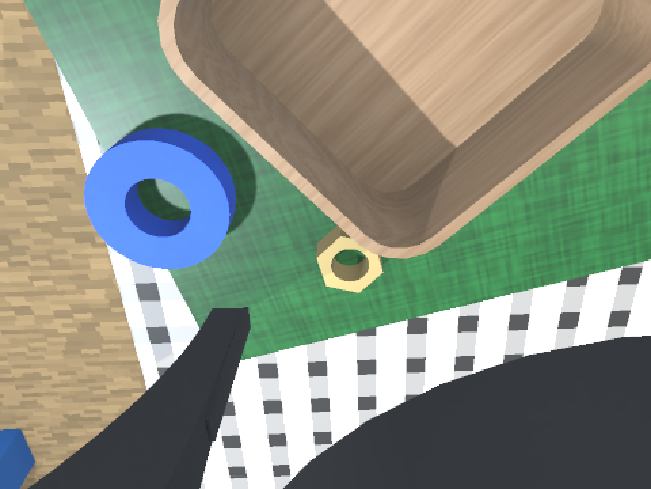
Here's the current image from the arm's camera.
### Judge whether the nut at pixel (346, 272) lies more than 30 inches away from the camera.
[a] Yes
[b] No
[b] No

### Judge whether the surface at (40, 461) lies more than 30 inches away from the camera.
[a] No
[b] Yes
[b] Yes

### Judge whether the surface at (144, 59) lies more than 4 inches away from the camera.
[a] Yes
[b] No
[a] Yes

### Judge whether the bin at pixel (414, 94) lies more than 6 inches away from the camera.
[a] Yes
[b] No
[a] Yes

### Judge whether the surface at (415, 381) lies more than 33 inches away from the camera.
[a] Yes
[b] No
[b] No

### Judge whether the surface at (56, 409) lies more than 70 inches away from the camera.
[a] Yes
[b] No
[b] No

